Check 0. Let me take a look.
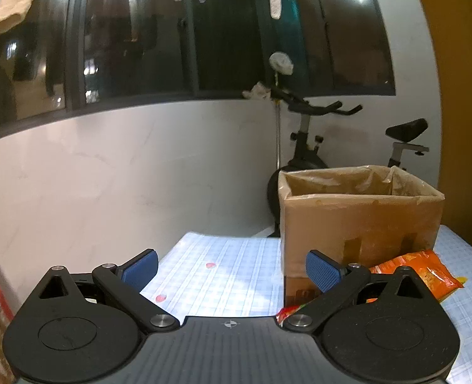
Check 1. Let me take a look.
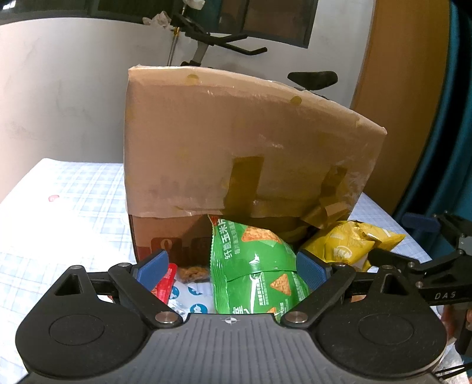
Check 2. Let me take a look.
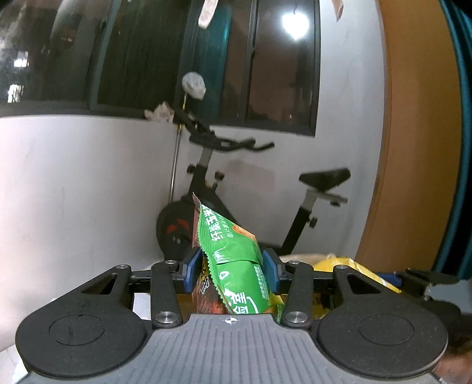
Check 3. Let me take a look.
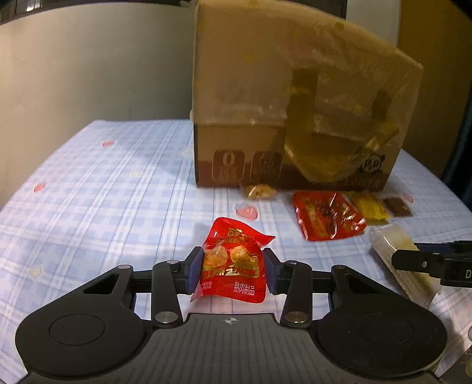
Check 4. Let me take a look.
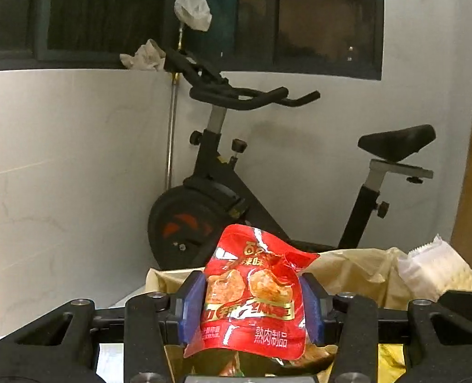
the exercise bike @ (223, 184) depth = 1.196 m
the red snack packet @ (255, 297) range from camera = 0.135 m
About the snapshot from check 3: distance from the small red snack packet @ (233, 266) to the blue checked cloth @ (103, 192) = 0.191 m
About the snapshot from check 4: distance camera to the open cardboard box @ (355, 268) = 0.371 m
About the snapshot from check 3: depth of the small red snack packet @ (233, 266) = 0.137 m
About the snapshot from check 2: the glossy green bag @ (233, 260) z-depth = 0.121 m
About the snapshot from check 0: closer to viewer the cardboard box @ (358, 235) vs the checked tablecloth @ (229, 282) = the cardboard box
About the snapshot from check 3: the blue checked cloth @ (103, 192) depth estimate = 0.236 m
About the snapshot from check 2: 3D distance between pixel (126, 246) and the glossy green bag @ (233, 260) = 1.223 m
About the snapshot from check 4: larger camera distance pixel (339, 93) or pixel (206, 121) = pixel (206, 121)
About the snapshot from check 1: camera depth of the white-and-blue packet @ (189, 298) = 0.219 m
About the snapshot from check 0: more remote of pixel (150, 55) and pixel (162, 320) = pixel (150, 55)
